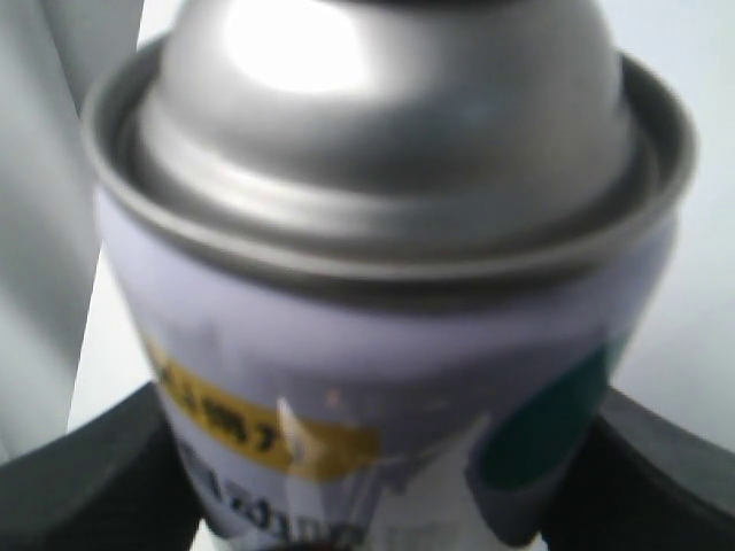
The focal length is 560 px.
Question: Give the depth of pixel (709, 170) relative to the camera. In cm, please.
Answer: 15.0 cm

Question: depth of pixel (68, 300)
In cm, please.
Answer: 67.3 cm

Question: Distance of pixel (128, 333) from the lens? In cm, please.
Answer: 41.6 cm

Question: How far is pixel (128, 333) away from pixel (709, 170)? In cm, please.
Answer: 38.3 cm

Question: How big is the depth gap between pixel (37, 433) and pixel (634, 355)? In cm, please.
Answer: 54.5 cm

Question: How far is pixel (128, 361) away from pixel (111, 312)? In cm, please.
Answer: 4.2 cm

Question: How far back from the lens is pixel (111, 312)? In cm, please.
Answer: 43.5 cm

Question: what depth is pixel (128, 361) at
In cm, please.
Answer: 41.8 cm

